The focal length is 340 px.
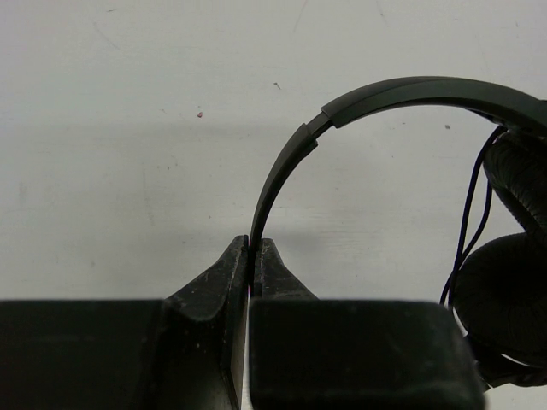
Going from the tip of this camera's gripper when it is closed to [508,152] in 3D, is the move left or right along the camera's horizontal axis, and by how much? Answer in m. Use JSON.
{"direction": "right", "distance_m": 0.096}

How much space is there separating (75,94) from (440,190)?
1.326 feet

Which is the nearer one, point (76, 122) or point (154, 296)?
point (154, 296)

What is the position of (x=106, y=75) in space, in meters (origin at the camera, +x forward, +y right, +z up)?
(0.348, -0.168, 0.139)

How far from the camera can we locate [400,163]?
14.78 inches

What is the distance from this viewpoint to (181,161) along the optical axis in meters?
0.340

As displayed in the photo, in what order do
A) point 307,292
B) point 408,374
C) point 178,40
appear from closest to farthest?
point 408,374 → point 307,292 → point 178,40

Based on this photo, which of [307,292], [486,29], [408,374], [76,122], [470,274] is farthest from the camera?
[486,29]

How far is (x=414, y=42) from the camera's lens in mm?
417

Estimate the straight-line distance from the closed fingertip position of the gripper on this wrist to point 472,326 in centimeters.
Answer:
11.3

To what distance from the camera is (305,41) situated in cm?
39.4

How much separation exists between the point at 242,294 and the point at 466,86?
95 mm

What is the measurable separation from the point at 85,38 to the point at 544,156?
410mm

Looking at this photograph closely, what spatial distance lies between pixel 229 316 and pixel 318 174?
0.968ft

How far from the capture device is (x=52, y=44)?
34.7 cm

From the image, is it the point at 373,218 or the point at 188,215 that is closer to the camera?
the point at 188,215

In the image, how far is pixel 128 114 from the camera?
13.49 inches

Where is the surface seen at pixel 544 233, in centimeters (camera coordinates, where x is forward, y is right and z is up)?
(12.4, 10.3, -0.9)

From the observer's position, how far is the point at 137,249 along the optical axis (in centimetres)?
31.4

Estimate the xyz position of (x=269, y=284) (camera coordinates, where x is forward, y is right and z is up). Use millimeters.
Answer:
(92, 1, -21)

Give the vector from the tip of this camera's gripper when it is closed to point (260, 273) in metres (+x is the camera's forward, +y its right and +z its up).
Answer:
(-0.048, 0.003, -0.003)

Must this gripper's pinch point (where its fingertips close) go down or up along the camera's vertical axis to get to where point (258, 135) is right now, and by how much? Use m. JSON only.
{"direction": "up", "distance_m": 0.094}

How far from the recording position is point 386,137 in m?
0.380

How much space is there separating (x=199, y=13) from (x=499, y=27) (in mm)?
394

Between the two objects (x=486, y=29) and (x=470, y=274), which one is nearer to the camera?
(x=470, y=274)

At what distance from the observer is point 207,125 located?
1.156 ft

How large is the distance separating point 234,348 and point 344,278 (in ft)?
0.880
